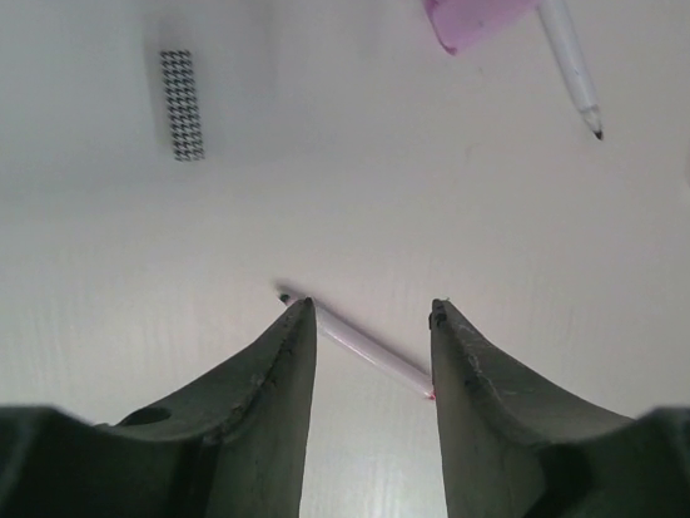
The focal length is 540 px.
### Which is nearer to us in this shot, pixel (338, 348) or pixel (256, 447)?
pixel (256, 447)

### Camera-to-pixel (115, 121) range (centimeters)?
18.0

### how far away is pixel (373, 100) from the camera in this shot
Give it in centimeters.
19.8

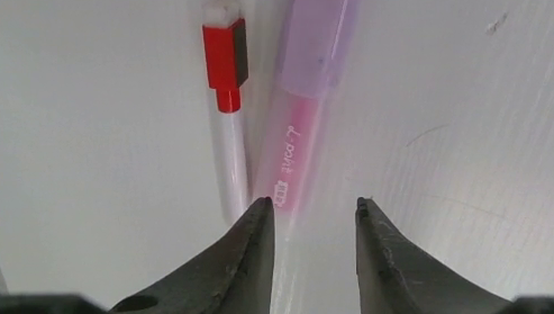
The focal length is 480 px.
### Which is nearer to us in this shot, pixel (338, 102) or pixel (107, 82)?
pixel (338, 102)

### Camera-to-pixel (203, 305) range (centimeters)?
7.1

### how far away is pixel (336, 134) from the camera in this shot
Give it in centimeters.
18.8

